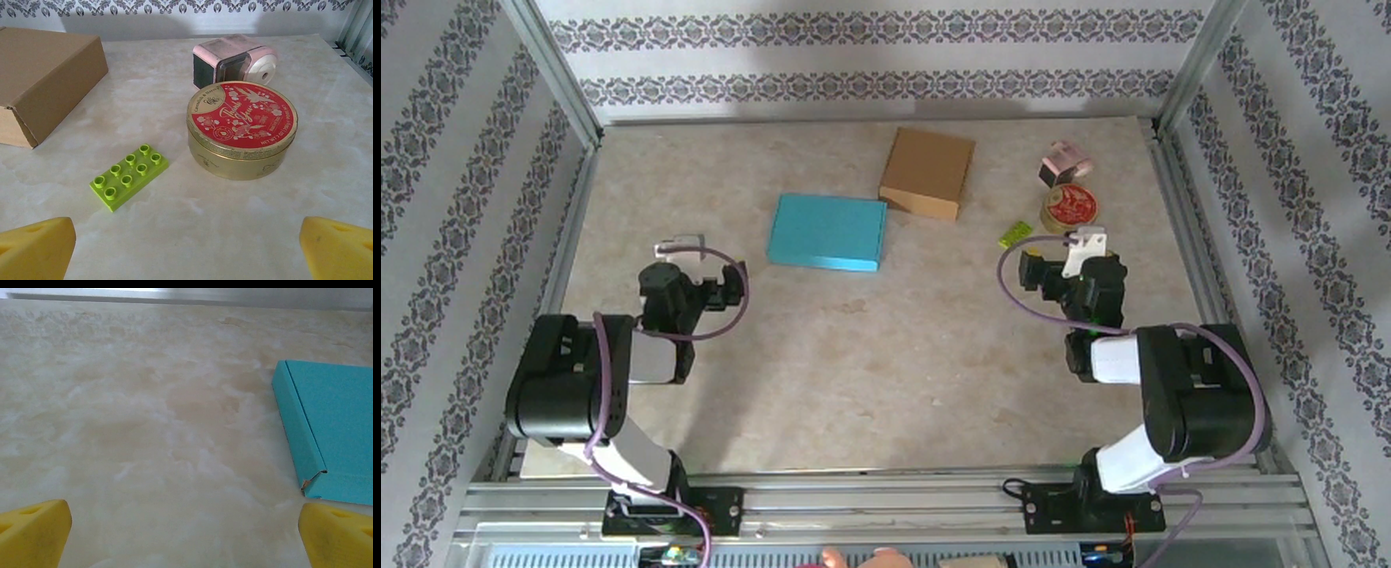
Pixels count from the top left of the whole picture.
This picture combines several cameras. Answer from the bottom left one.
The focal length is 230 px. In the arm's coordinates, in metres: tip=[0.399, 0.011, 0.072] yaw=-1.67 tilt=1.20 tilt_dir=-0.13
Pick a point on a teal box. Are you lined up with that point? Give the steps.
Teal box: pixel (339, 434)
Spot straight below the gripper: (175, 553)
Offset right in the picture: about 0.115 m
Offset up in the picture: about 0.072 m
Picture right, in the arm's axes = (cos(yaw), sin(yaw)) = (cos(-1.67), sin(-1.67)) = (-0.099, -0.995)
Picture up, in the arm's axes = (-sin(yaw), cos(yaw)) = (0.995, -0.099)
Move = offset right * picture right + offset up * picture up = 0.115 * (-0.099, -0.995) + 0.072 * (0.995, -0.099) = (0.060, -0.122) m
Target = tip + move = (0.399, 0.011) + (0.060, -0.122) = (0.459, -0.111) m
Distance to move = sqrt(0.060^2 + (-0.122)^2) = 0.136 m
Lined up (within 0.02 m)? 0.136 >= 0.02, so no
